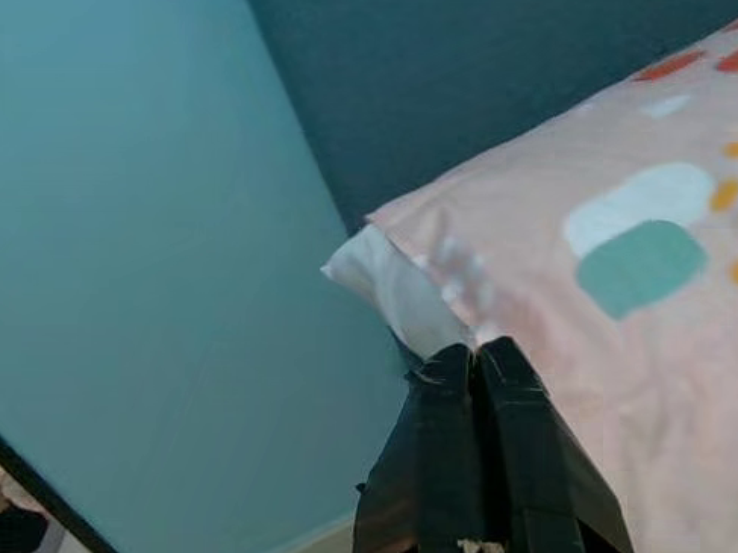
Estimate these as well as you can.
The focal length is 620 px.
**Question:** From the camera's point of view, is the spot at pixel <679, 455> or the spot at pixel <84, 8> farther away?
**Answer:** the spot at pixel <84, 8>

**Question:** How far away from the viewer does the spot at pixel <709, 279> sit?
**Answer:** 8.6 inches

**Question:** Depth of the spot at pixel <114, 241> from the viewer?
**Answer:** 24.0 inches

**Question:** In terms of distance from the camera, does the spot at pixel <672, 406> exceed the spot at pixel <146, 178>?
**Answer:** no

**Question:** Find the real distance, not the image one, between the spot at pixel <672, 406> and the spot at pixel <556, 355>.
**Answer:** 1.8 inches

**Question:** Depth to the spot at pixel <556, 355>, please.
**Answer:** 9.3 inches

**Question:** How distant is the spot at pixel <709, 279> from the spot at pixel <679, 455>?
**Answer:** 2.6 inches

